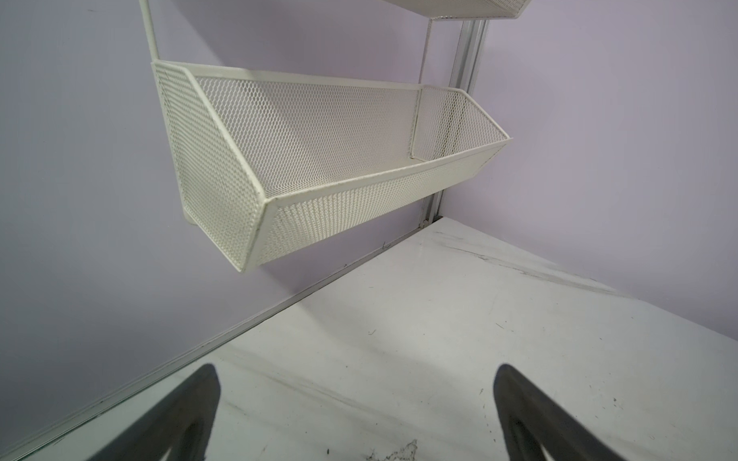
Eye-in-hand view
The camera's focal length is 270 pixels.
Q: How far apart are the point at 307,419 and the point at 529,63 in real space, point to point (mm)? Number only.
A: 548
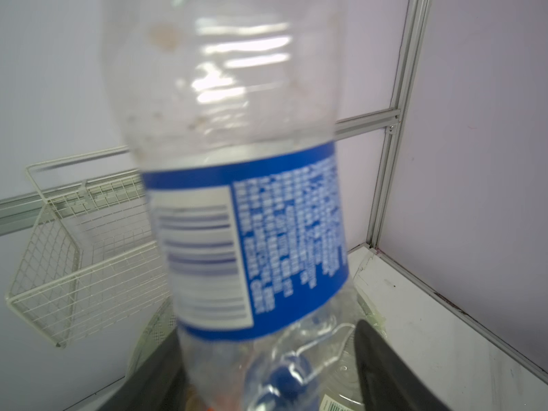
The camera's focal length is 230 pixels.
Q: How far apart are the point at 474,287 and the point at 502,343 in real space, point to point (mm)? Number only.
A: 116
